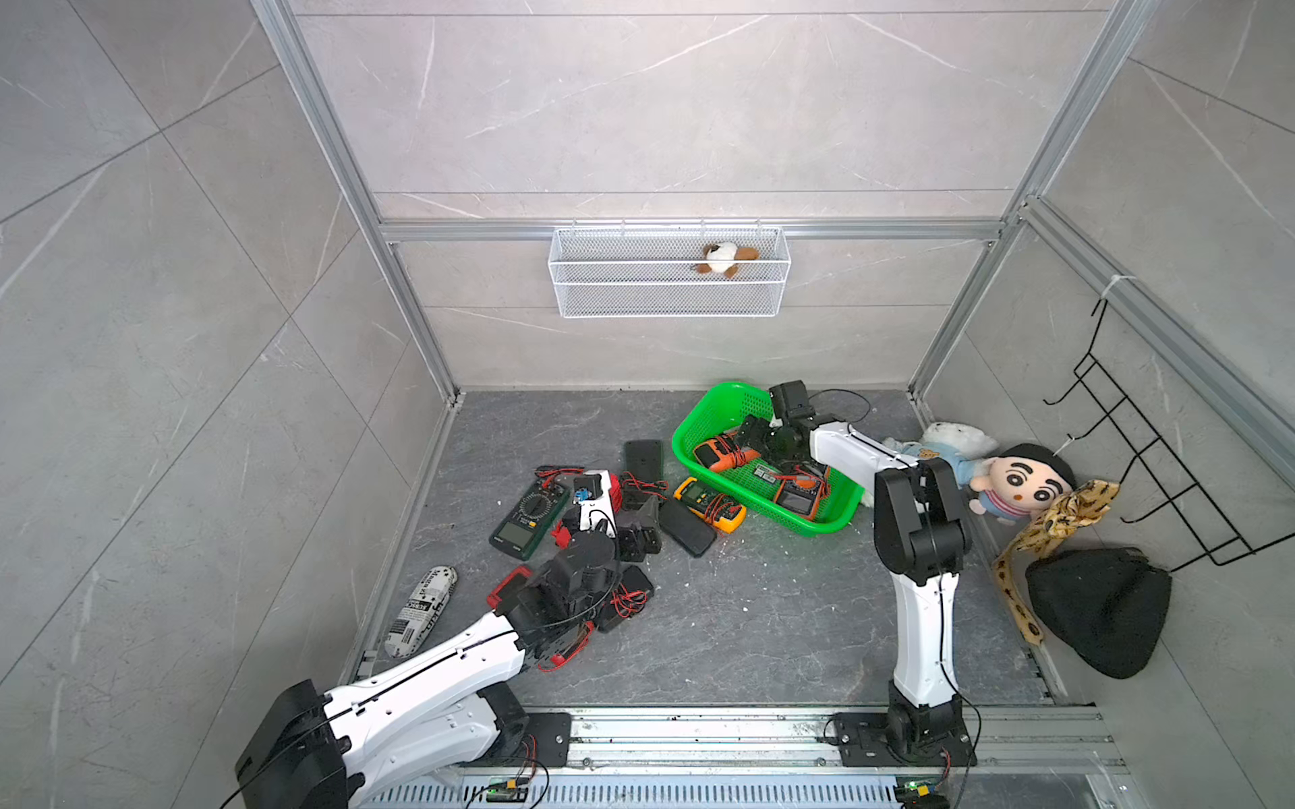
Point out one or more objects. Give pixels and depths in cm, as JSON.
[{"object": "dark green multimeter", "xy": [517, 534], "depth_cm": 95.5}, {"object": "black multimeter face down", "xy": [691, 531], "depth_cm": 94.5}, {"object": "small brown white plush", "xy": [725, 257], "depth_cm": 88.1}, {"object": "small black multimeter with leads", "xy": [632, 591], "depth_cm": 86.1}, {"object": "white black patterned tool", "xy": [434, 592], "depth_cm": 86.6}, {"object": "black multimeter", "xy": [643, 479], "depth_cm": 101.9}]
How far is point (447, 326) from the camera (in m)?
1.129
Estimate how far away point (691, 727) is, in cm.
76.6
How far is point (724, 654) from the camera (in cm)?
83.3
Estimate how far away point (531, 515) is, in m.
0.977
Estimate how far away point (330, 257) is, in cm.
82.9
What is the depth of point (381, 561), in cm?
99.4
